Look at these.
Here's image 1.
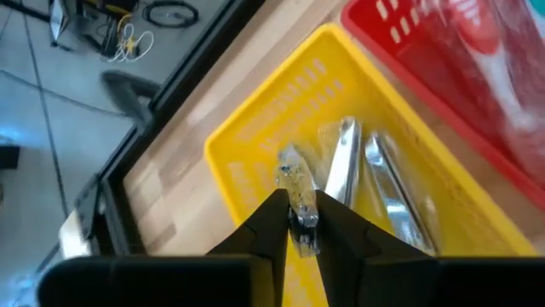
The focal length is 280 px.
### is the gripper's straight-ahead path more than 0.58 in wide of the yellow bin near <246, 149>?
yes

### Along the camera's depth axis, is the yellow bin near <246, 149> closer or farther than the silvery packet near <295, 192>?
farther

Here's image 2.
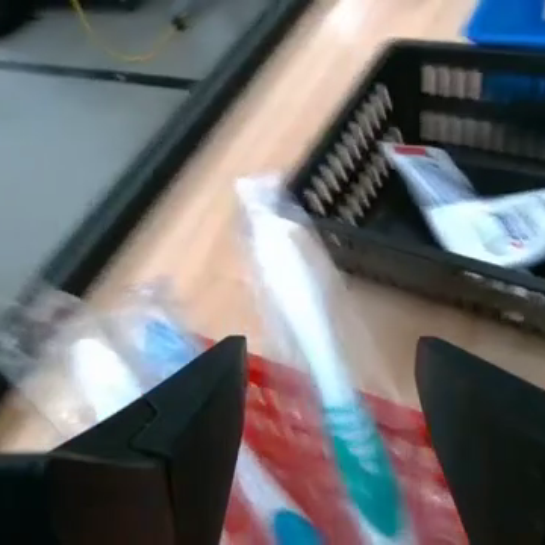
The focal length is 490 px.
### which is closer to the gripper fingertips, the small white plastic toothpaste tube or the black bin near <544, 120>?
the small white plastic toothpaste tube

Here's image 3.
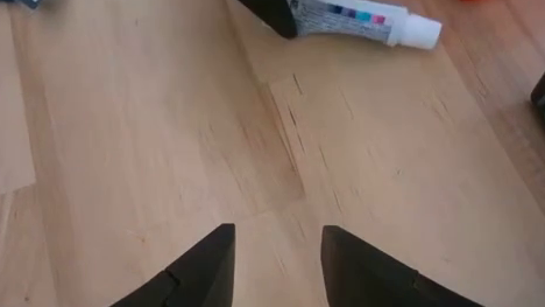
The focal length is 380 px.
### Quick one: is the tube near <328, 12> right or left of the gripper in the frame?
right

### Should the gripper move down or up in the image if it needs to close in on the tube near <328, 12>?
up

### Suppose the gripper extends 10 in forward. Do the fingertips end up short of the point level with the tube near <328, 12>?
no

